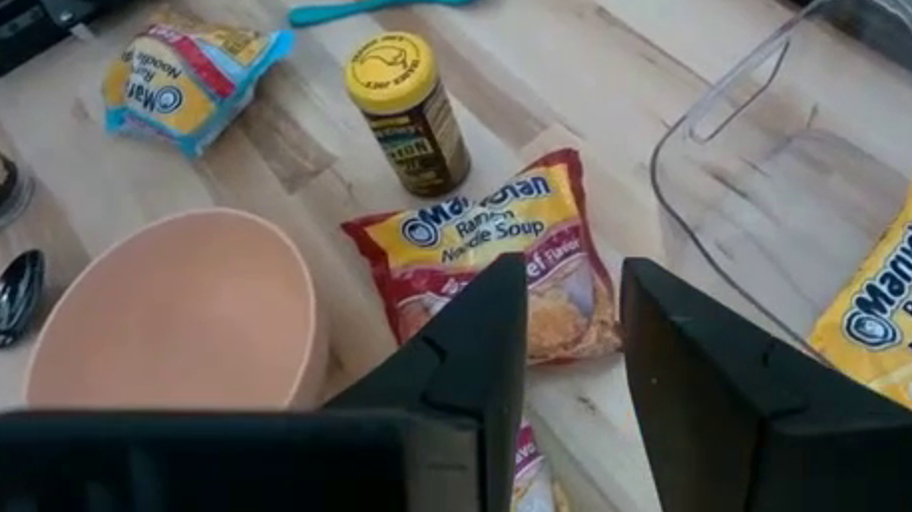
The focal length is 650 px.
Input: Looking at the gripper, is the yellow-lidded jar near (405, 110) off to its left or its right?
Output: From what I can see, left.
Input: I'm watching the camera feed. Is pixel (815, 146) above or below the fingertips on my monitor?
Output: In the photo, pixel (815, 146) is above the fingertips.
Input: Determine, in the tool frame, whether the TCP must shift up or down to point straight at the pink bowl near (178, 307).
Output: Move the gripper down.
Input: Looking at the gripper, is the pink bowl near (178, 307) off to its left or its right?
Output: From what I can see, left.
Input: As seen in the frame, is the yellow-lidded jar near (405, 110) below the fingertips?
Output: No.
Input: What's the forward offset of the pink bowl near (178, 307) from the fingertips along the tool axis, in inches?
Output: Roughly 9 in ahead of the tips.
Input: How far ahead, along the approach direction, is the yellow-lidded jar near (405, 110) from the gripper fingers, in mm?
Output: Estimated 239 mm.
